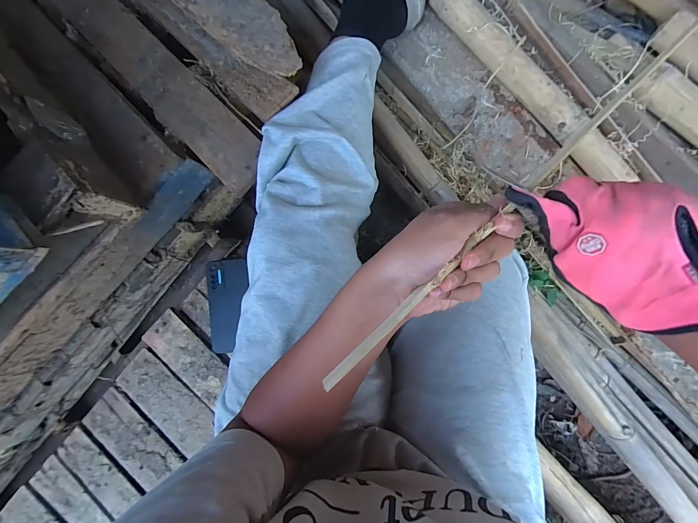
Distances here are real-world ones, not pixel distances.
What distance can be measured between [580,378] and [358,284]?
1.849 ft

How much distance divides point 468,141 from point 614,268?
1.565 ft

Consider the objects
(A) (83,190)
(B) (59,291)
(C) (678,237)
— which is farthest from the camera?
(B) (59,291)

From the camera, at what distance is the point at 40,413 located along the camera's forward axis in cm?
75.2

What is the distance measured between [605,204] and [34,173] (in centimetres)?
54.8

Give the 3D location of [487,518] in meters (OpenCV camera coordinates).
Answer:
(0.124, 0.231, 0.304)

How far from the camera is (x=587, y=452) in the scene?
2.881 feet

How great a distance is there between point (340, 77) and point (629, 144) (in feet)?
1.566

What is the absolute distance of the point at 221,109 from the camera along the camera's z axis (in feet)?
1.609

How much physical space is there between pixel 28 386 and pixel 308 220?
677 mm

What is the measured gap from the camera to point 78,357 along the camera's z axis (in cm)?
69.7

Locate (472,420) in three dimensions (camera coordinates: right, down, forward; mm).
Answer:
(146, 188, 401)

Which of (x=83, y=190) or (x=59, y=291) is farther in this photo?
(x=59, y=291)

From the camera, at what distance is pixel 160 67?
0.508 meters

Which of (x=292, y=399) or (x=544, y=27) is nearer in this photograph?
(x=292, y=399)

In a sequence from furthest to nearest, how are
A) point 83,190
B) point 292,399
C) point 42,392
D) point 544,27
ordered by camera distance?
point 42,392 > point 544,27 > point 83,190 > point 292,399

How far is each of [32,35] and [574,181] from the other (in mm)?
778

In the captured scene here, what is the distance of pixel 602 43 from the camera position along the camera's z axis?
1.914ft

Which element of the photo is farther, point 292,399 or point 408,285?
point 292,399

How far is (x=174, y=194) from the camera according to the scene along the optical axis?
53.4 cm

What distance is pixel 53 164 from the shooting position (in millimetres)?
375

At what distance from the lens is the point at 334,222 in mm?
451

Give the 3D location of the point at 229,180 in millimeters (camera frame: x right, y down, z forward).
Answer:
(-168, -112, 473)
